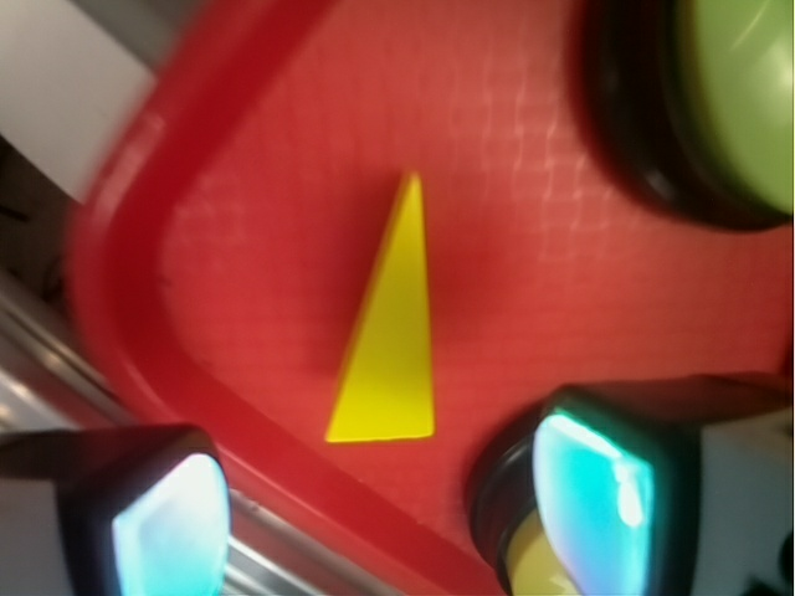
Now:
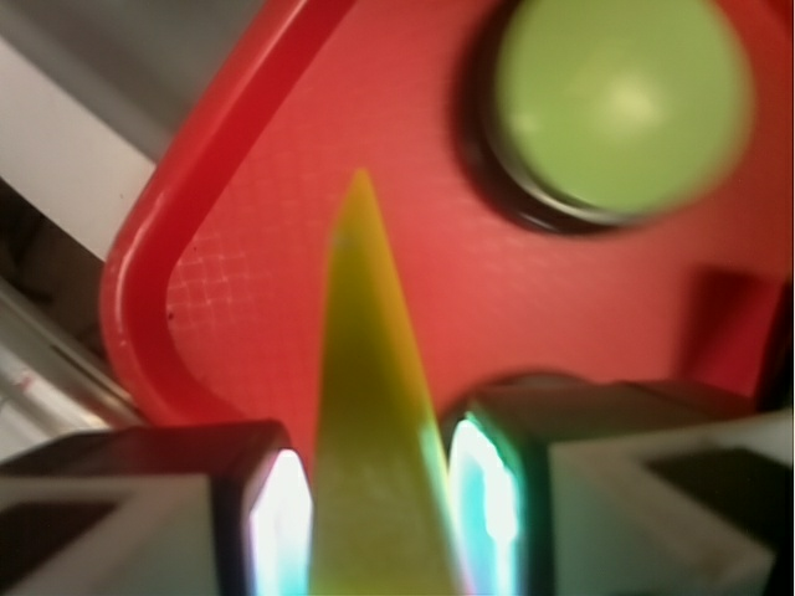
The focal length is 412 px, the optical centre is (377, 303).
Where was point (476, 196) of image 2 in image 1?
[590, 161]
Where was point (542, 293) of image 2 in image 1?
[645, 294]
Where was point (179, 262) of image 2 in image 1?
[181, 212]
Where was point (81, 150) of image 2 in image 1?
[53, 48]
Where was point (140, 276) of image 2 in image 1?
[128, 228]
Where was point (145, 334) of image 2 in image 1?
[133, 306]
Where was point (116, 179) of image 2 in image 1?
[97, 90]
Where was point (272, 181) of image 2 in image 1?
[318, 111]
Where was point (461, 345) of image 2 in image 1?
[535, 348]
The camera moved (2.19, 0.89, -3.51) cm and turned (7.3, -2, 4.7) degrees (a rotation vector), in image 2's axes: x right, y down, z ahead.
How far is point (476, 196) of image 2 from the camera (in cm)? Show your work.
Match in image 1: (590, 161)
Lens distortion: small
Corrected for the turn = (590, 161) rotated by (-7.3, 2, -4.7) degrees = (590, 199)
Shift in x = 590 − 476 = 114 px
Pixels from centre = 590 − 377 = 213 px
Depth = (focal length × move right − pixels from centre × move ahead) / shift = (412 × 2.19 − 213 × (-3.51)) / 114 = (902.28 − (-747.63)) / 114 = 1649.91 / 114 = 14.5 cm
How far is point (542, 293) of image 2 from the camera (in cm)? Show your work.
Match in image 1: (645, 294)
Lens distortion: too large to triangulate
Depth ≈ 14.7 cm
